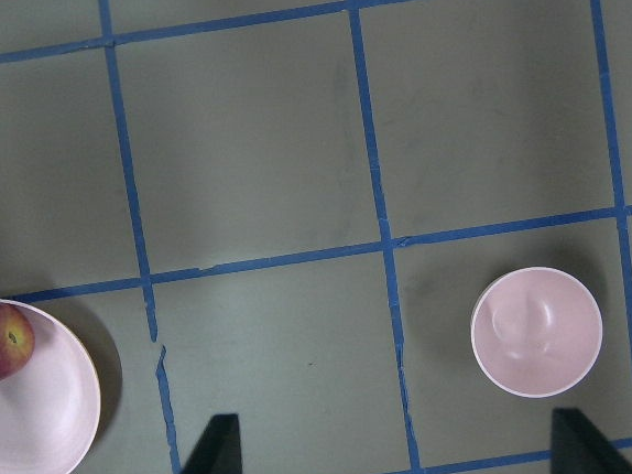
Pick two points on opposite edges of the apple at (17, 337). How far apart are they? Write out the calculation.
True size: about 5.7 cm
Edges: (17, 310), (17, 370)
Size in pixels = 370 - 310 = 60 px
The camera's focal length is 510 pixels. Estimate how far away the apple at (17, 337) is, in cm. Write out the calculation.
Depth = focal length * true size / size in pixels = 510 * 5.7 / 60 = 48.5 cm
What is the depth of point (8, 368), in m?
0.477
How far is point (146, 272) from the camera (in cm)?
51.0
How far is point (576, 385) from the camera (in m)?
0.522
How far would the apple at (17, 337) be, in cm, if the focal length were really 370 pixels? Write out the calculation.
Depth = focal length * true size / size in pixels = 370 * 5.7 / 60 = 35.1 cm
